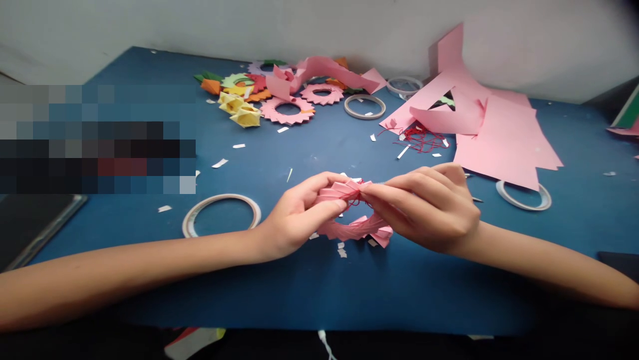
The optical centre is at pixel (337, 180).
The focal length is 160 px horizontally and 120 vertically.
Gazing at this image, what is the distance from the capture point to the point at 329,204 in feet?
0.428

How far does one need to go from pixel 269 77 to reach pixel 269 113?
8.2cm

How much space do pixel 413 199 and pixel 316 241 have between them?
159 millimetres

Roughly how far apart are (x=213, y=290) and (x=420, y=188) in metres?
0.276

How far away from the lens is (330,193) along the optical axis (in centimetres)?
15.5

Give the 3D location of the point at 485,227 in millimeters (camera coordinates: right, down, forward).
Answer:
(141, 60, 149)

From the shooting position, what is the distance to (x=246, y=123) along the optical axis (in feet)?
0.911

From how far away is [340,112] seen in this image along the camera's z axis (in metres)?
0.324

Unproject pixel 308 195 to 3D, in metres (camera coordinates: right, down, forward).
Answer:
(-0.027, 0.019, 0.146)

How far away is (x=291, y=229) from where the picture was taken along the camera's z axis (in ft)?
0.380

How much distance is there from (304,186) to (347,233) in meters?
0.089

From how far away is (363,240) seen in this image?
0.721 feet

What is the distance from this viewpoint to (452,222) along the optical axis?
0.339ft

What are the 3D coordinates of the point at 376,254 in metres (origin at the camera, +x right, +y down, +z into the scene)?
(0.054, 0.135, 0.215)

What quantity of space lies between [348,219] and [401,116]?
0.296 m

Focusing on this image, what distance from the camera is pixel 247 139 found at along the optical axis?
27.4 cm

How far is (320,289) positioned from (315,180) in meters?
0.183

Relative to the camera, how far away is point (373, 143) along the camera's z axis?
29.6 cm
